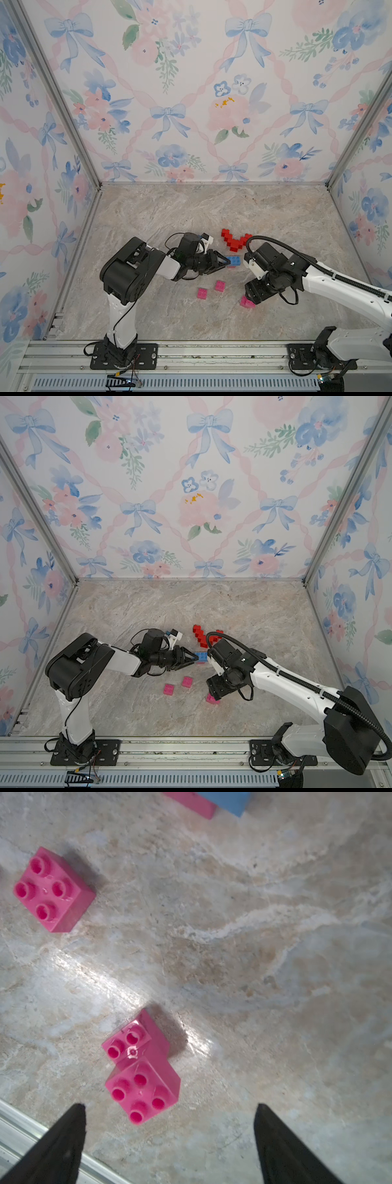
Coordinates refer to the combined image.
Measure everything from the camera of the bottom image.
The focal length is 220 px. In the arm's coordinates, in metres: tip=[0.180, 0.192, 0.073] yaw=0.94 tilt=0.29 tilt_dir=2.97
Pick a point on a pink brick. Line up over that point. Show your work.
Pink brick: pixel (142, 1089)
Spot straight below the gripper: (187, 1046)
Gap right in the image ≈ -0.022 m
Gap up in the image ≈ -0.009 m
Image right, in the arm's axes = (cos(yaw), sin(yaw)) = (cos(0.94), sin(0.94)) = (0.590, 0.808)
Image up, in the arm's axes = (-sin(yaw), cos(yaw)) = (-0.808, 0.590)
Move = gap right * image right + gap up * image up = -0.022 * (0.590, 0.808) + (-0.009) * (-0.808, 0.590) = (-0.006, -0.023) m
Target = tip + move = (0.180, 0.192) + (-0.006, -0.023) = (0.174, 0.169) m
Length of the move = sqrt((-0.006)^2 + (-0.023)^2) = 0.024 m
Lined up already (within 0.02 m)? 0.024 >= 0.02, so no
